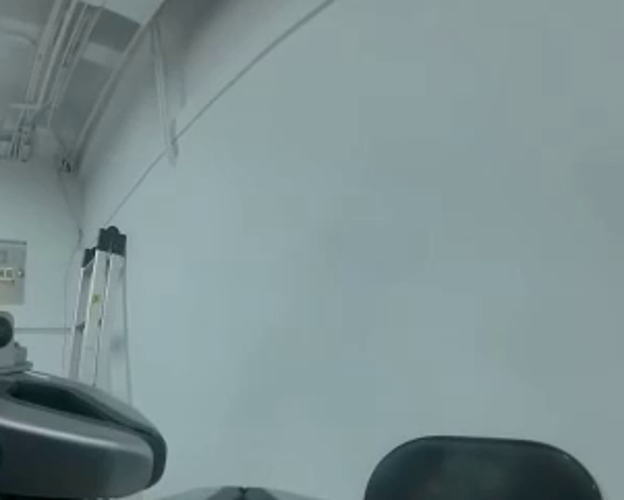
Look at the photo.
What is the depth value of the surface at (42, 177)?
A. 3.93 m
B. 2.55 m
B
What is the depth value of the surface at (258, 347)?
A. 0.46 m
B. 0.89 m
C. 3.30 m
D. 1.71 m
B
What is the depth value of the surface at (57, 98)?
A. 4.83 m
B. 2.27 m
B
What is the depth value of the surface at (121, 160)?
A. 0.39 m
B. 2.02 m
C. 0.68 m
D. 1.17 m
B
What is the depth value of the surface at (177, 345)?
A. 0.57 m
B. 0.27 m
C. 1.17 m
D. 0.13 m
C
What is the depth value of the surface at (19, 279)?
A. 6.79 m
B. 3.08 m
C. 4.58 m
D. 2.08 m
D
The surface at (30, 463) is how far from the camera?
A. 0.06 m
B. 0.09 m
C. 0.13 m
A
